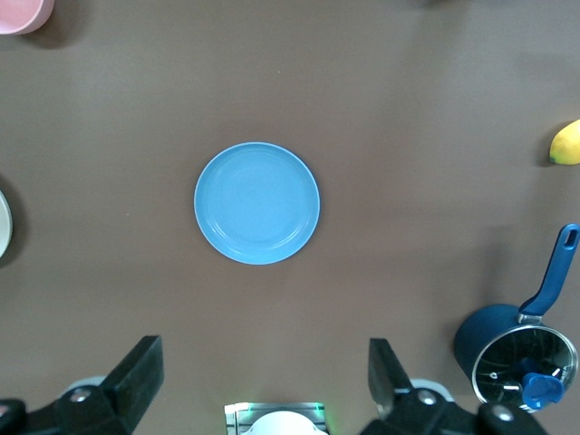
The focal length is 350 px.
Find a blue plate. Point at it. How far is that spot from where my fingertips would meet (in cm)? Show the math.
Where the fingertips would meet: at (269, 346), depth ≈ 16.4 cm
Blue plate: at (256, 198), depth ≈ 56.9 cm
Forward = object depth − fingertip depth = 56.9 − 16.4 = 40.5 cm
Right of the fingertips ≈ -4.6 cm
Down from the fingertips ≈ -9.2 cm
Distance = √(forward² + right² + down²) = √(40.5² + (-4.6)² + (-9.2)²) = 41.8 cm
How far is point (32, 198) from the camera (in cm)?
57.2
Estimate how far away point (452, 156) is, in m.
0.563
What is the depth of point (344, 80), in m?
0.532
